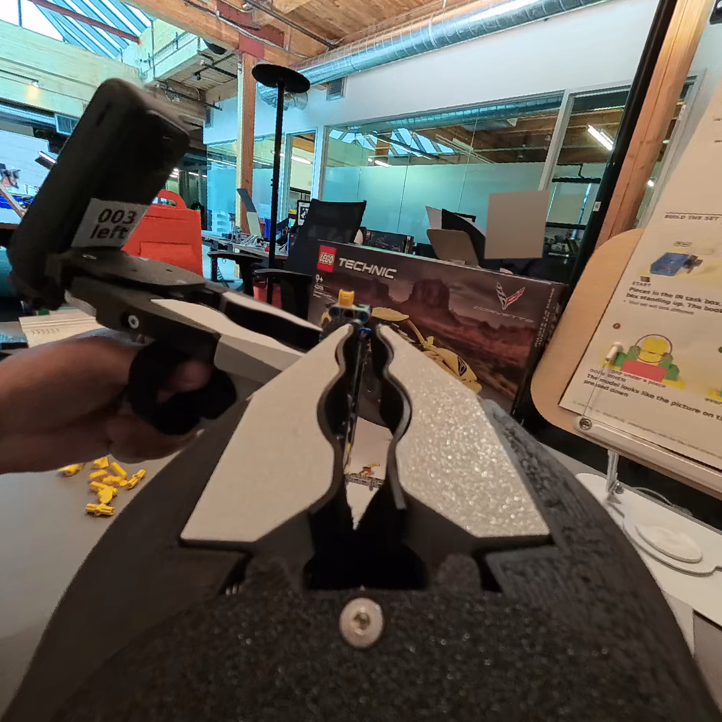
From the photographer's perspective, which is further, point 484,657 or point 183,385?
point 183,385

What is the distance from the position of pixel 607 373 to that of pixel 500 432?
1.232ft

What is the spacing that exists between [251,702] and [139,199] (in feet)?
0.768

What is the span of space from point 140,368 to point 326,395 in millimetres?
121

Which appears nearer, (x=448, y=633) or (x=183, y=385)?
(x=448, y=633)

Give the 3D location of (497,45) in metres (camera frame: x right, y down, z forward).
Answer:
(1.358, -3.119, 3.710)

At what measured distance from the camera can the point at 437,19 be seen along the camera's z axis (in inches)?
126.11

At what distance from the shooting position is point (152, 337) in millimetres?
164

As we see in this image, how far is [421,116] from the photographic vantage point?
460.7cm

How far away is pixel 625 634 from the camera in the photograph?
5.0 cm

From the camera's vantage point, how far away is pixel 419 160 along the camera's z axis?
4753 millimetres

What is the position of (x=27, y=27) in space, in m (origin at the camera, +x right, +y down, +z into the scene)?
(-4.138, -4.131, 4.782)

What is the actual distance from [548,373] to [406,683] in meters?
0.435

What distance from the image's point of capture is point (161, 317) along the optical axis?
160 millimetres

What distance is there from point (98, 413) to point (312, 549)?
19.3 cm

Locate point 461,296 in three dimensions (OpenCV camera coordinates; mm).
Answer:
(126, -80, 459)

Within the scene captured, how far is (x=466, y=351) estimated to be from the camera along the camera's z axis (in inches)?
18.25

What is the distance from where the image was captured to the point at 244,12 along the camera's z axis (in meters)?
4.424

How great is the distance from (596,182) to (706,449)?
3.980 m

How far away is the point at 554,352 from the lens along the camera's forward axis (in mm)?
425
